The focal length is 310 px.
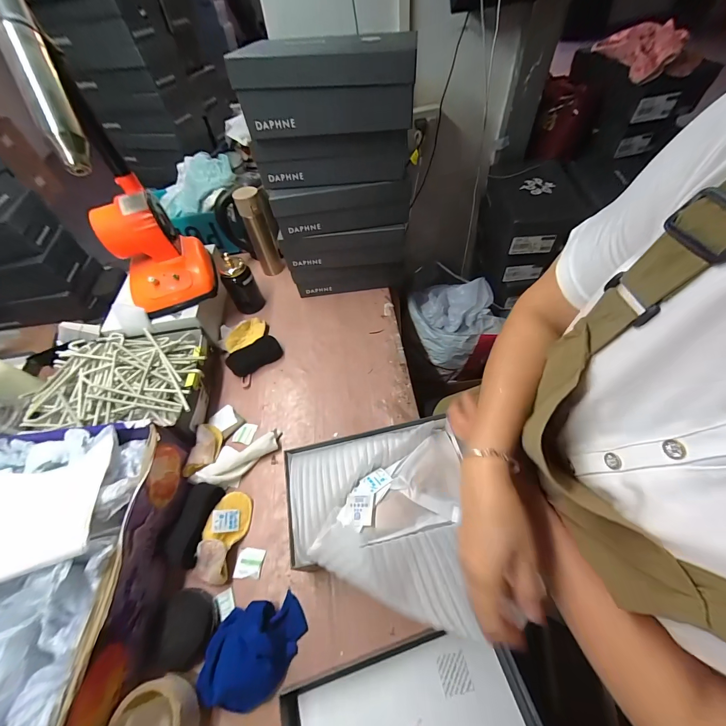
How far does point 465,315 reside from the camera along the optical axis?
2.862 feet

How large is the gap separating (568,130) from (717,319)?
982mm

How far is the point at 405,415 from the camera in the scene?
0.649m

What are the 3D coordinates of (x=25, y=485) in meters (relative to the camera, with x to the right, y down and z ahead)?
(-0.515, 0.188, 0.479)

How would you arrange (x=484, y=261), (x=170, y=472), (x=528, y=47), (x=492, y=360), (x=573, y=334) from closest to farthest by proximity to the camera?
(x=573, y=334) < (x=492, y=360) < (x=170, y=472) < (x=528, y=47) < (x=484, y=261)

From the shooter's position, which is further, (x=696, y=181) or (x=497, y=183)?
(x=497, y=183)

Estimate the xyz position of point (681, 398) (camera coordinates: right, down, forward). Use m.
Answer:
(0.191, 0.021, 0.188)

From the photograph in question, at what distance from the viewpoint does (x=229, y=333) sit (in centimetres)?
79.2

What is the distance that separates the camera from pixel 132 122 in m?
0.983

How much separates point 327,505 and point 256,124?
2.174ft

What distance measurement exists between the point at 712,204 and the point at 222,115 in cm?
135.8

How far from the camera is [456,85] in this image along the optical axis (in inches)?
30.24

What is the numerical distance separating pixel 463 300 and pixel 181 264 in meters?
0.729

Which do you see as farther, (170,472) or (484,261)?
(484,261)

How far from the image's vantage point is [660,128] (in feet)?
2.726

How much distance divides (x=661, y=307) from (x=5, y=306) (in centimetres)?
132.0

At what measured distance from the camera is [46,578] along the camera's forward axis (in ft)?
1.235

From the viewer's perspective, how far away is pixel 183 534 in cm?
50.8

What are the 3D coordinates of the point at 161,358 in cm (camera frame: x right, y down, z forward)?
(-43.0, -0.9, 66.8)

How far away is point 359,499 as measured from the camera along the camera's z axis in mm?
487

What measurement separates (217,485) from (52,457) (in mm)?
256

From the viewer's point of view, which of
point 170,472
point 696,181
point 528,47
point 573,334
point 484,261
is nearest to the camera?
point 696,181

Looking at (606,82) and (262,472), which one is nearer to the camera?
(262,472)
